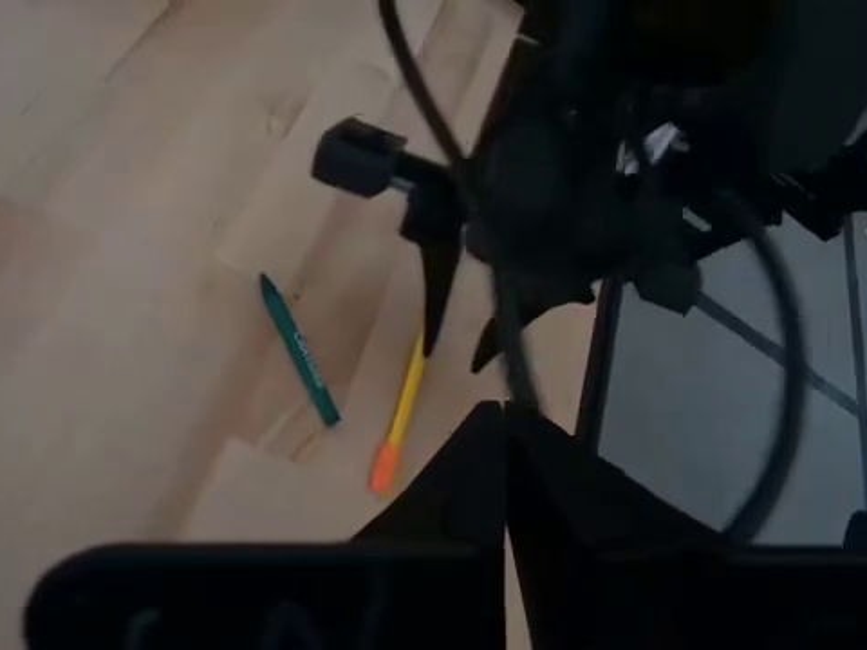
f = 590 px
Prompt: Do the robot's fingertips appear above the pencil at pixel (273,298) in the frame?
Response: No.

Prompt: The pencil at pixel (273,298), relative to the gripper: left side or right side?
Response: Left.

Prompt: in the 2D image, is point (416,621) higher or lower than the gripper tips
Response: Lower.

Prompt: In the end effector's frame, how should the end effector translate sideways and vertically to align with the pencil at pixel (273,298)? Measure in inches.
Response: 4.2 inches to the left and 1.4 inches down.

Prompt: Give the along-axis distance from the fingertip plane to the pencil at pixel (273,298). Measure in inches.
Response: 7.9 inches.

